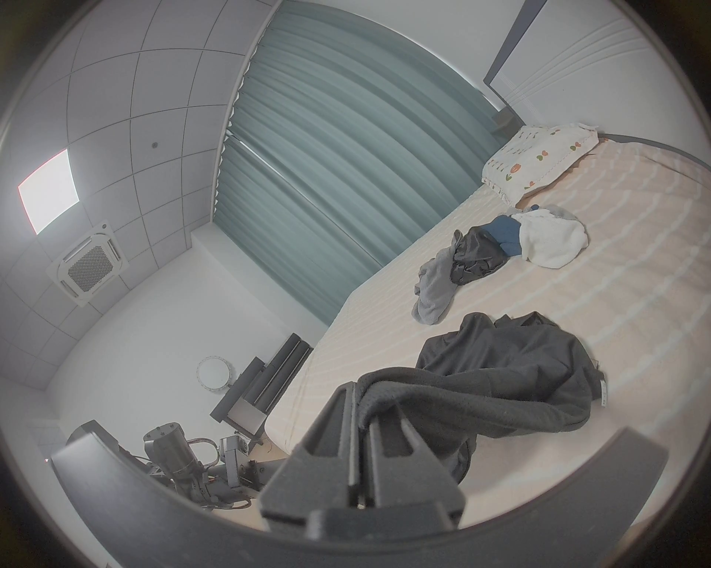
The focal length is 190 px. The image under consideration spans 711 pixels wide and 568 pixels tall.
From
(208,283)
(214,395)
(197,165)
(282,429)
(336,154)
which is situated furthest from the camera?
(208,283)

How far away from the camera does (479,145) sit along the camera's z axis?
3.474ft

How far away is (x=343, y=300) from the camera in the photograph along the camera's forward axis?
103.80 inches

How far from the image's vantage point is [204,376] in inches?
83.06

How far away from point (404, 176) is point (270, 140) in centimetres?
144.3

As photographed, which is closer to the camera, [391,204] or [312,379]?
[312,379]

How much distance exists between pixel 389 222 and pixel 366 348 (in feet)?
4.285

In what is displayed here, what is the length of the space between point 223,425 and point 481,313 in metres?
3.212

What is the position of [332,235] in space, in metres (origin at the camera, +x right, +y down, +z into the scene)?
(-0.248, -0.538, 2.074)

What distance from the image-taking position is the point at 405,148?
1290mm

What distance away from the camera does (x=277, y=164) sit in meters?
1.765

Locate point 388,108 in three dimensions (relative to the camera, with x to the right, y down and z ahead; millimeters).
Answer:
(257, -1347, 1136)

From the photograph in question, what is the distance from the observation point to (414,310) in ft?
2.035

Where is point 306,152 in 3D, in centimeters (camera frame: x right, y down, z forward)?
(-46.3, -126.4, 158.4)

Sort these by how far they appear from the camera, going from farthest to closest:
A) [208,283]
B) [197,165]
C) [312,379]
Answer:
[208,283]
[197,165]
[312,379]

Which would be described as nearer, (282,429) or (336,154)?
(282,429)

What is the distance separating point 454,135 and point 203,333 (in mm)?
3735

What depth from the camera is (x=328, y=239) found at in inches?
83.53

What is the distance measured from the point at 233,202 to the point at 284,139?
1351 mm

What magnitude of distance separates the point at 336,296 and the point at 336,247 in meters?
0.770

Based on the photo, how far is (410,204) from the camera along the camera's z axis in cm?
155.0

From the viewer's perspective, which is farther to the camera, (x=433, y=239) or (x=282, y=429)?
(x=433, y=239)

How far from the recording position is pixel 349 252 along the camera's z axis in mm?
2108
